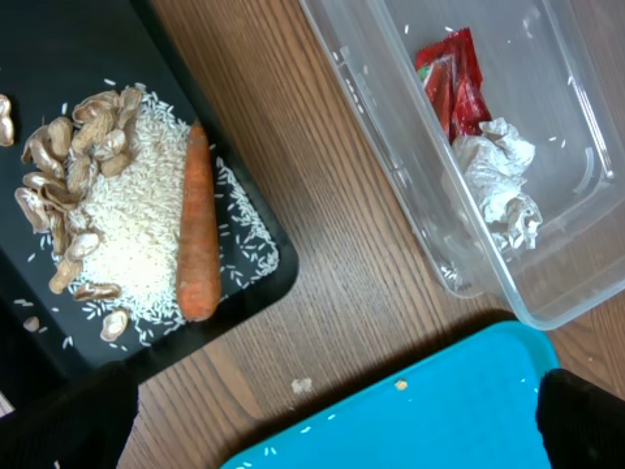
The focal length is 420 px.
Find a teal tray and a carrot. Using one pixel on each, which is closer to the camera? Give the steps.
Teal tray: at (455, 422), depth ≈ 35.4 cm
Carrot: at (197, 278), depth ≈ 26.3 cm
Comparison: 26.3 < 35.4
Closer to the camera: carrot
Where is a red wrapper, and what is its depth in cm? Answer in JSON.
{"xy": [445, 60], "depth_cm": 29.0}
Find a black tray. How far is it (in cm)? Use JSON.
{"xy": [29, 50], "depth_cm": 25.3}
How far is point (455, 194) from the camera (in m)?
0.23
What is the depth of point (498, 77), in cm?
32.1
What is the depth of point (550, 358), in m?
0.35
